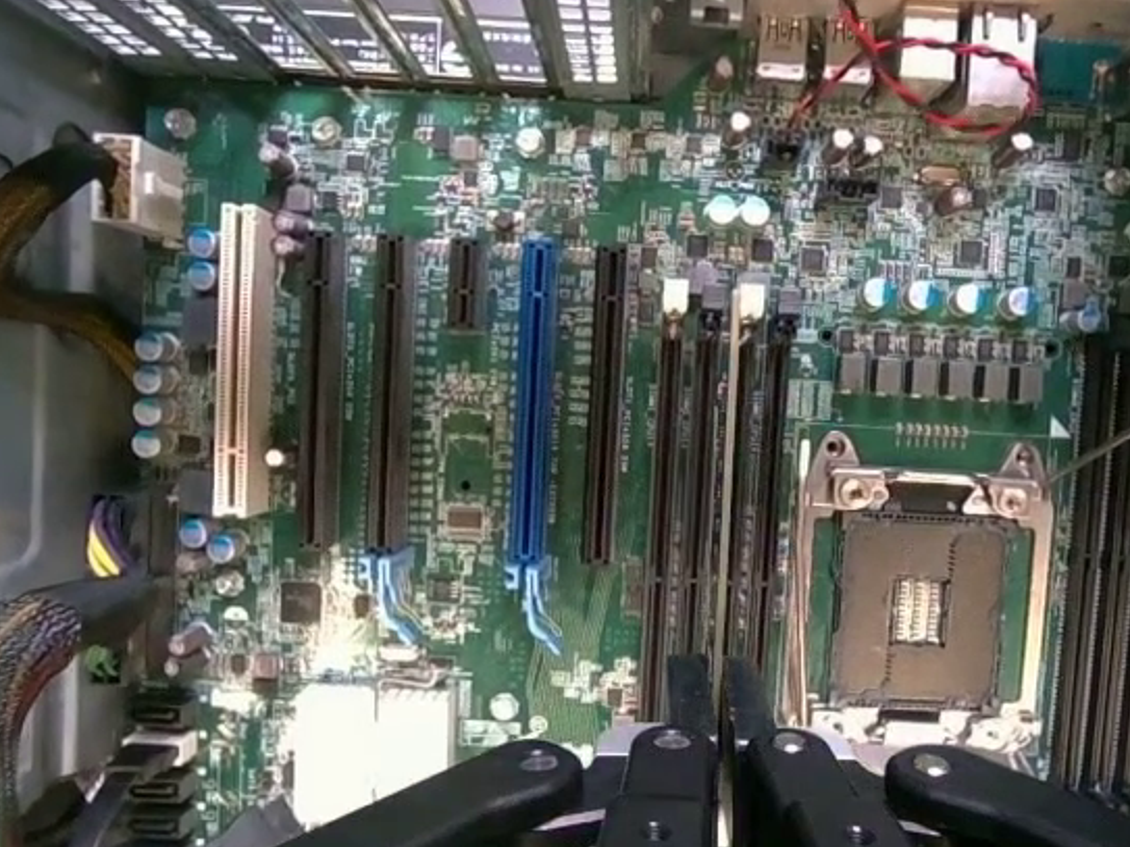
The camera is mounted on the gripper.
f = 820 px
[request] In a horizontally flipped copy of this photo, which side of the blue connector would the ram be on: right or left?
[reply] left
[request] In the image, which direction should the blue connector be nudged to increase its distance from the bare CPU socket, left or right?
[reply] left
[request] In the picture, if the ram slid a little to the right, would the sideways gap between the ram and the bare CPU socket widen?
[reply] no
